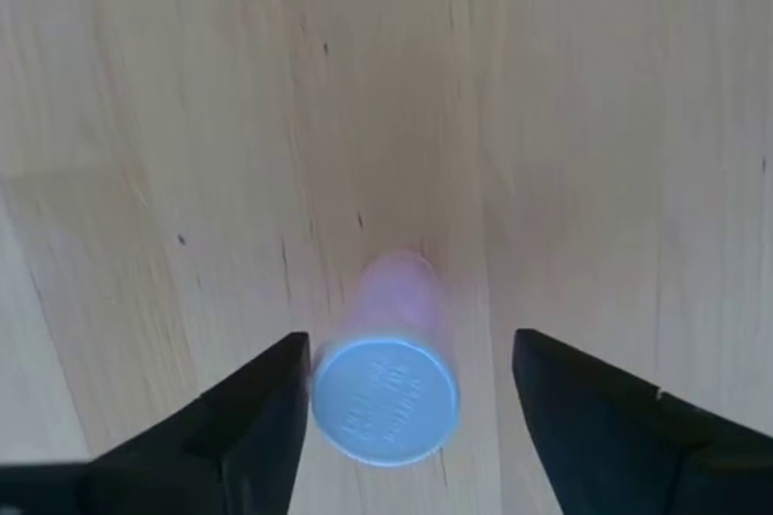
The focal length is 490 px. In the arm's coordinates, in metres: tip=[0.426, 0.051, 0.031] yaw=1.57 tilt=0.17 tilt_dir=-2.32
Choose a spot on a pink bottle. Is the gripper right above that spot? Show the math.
Pink bottle: at (391, 386)
Where the gripper would land: (418, 352)
Error right in the picture ≈ -0.004 m
Error up in the picture ≈ 0.002 m
Picture right, in the arm's axes = (cos(yaw), sin(yaw)) = (cos(1.57), sin(1.57)) = (0.001, 1.000)
Picture up, in the arm's axes = (-sin(yaw), cos(yaw)) = (-1.000, 0.001)
Move = error right × picture right + error up × picture up = -0.004 × (0.001, 1.000) + 0.002 × (-1.000, 0.001) = (-0.002, -0.004) m
Target = tip + move = (0.426, 0.051) + (-0.002, -0.004) = (0.424, 0.047) m
Length of the move = √((-0.002)² + (-0.004)²) = 0.004 m
Lined up (within 0.02 m)? 0.004 < 0.02, so yes
